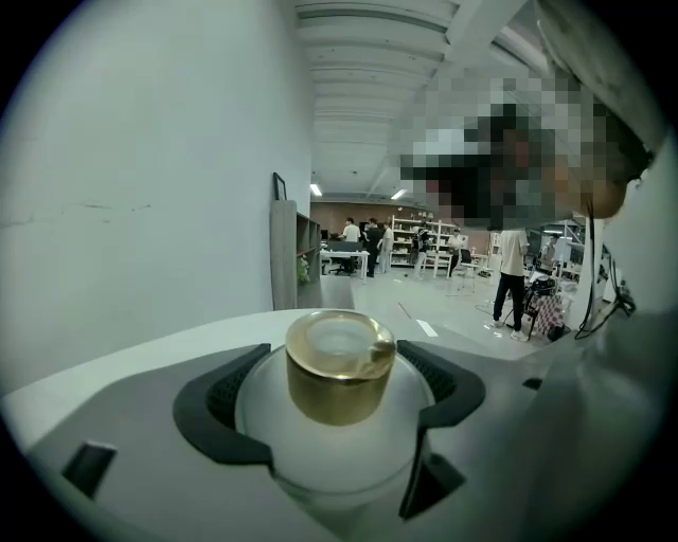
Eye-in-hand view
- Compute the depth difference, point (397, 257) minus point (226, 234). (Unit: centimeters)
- 508 cm
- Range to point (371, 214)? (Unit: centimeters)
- 473 cm
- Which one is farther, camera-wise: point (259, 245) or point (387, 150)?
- point (387, 150)
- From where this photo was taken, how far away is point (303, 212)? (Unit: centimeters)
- 137 cm
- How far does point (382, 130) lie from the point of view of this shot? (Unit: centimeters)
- 197 cm
